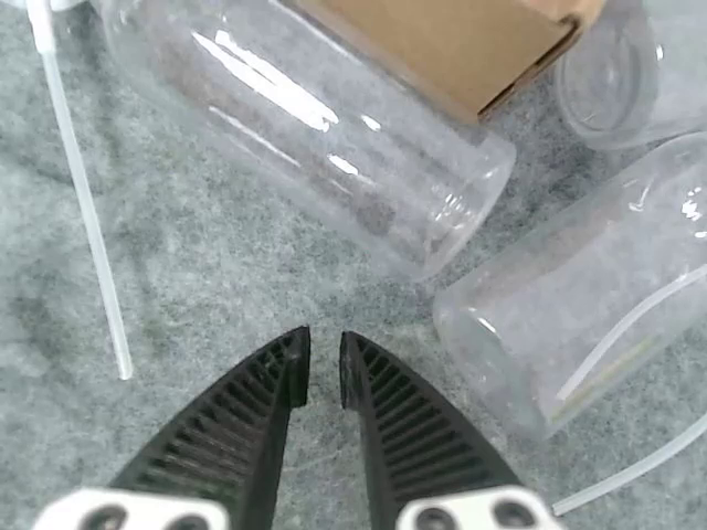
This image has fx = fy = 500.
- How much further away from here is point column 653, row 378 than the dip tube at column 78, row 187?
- The offset in depth of point column 653, row 378 relative to the dip tube at column 78, row 187 is 2.1 cm.
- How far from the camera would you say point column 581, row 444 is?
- In camera coordinates, point column 581, row 444 has a depth of 14.8 cm.
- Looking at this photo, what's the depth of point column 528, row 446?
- The depth of point column 528, row 446 is 14.5 cm.
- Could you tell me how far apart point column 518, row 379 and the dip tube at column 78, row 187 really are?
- As the crow flies, point column 518, row 379 to the dip tube at column 78, row 187 is 13.3 cm.
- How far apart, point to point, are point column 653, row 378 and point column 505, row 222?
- As the crow flies, point column 653, row 378 to point column 505, row 222 is 6.6 cm.
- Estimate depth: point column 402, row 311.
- The z-distance from the camera to point column 402, row 311 is 14.2 cm.
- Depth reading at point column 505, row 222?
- The distance between the lens and point column 505, row 222 is 14.9 cm.
